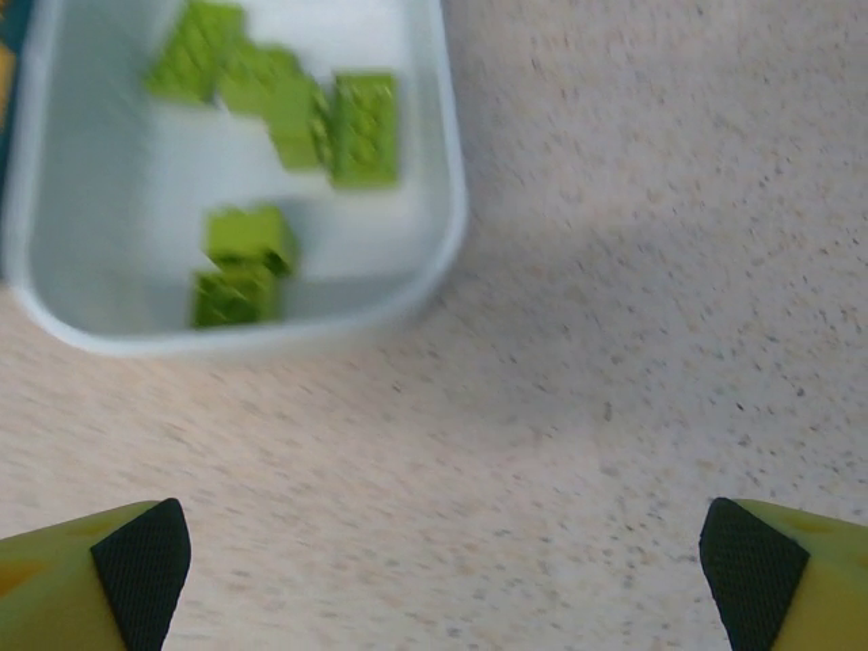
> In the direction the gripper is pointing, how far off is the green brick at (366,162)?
approximately 7.5 inches
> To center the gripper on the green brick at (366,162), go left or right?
left
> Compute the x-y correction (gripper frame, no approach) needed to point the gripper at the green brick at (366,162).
left: 1.4 inches; up: 1.3 inches
